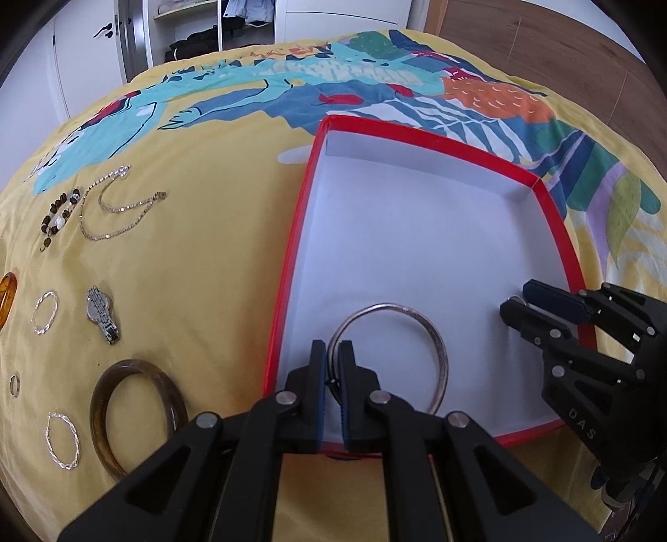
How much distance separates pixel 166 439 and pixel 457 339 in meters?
0.163

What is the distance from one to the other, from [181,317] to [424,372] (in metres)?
0.133

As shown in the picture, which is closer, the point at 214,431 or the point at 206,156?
the point at 214,431

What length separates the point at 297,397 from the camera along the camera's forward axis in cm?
7.7

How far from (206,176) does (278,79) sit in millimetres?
310

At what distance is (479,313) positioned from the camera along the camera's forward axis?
13.9 cm

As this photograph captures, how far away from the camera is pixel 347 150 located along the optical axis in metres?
0.188

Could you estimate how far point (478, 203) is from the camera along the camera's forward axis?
0.614 ft

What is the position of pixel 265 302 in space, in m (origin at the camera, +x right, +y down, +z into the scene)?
(-0.033, 0.011, 0.130)

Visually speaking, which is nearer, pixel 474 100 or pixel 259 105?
pixel 259 105

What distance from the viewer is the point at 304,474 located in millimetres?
88

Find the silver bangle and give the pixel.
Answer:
[390,355]

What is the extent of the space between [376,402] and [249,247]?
0.370ft

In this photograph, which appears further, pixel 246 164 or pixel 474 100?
pixel 474 100

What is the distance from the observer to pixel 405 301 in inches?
5.50

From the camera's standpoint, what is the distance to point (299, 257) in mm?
135

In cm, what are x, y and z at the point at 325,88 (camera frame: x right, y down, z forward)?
(-0.7, -29.9, 31.6)

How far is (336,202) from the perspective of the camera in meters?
0.174
